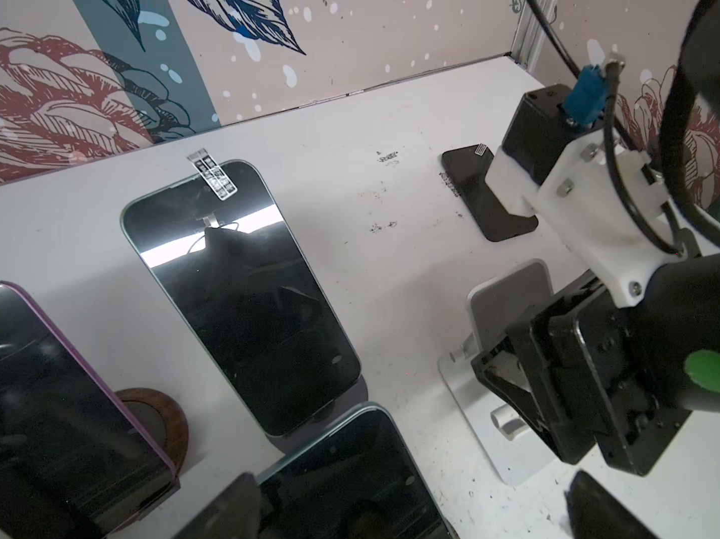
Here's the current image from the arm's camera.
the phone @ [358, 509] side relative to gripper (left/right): Left
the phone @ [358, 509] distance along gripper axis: 1.2 in
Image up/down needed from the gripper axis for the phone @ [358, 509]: Down
